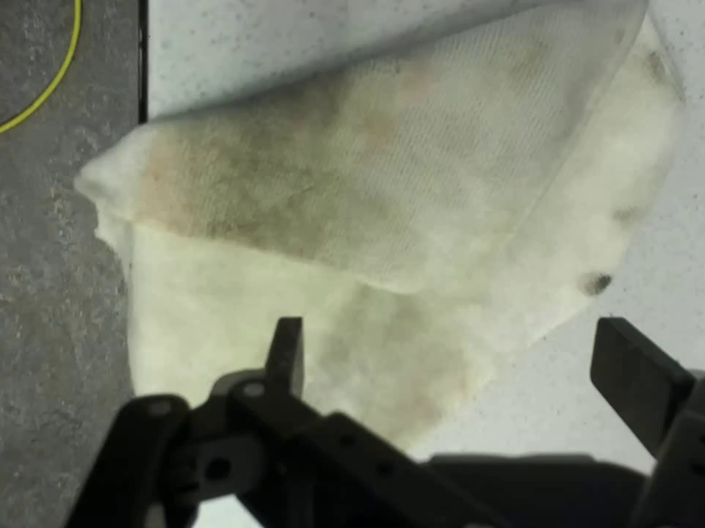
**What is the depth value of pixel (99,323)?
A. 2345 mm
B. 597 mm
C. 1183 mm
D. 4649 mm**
C

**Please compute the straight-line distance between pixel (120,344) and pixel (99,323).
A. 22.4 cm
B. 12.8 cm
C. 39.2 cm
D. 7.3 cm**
D

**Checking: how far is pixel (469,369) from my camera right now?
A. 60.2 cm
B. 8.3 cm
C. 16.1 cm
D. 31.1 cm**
D

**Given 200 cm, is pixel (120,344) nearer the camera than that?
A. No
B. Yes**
B

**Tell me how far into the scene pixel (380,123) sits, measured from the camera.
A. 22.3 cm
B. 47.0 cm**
A

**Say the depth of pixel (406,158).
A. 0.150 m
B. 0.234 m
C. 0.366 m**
B

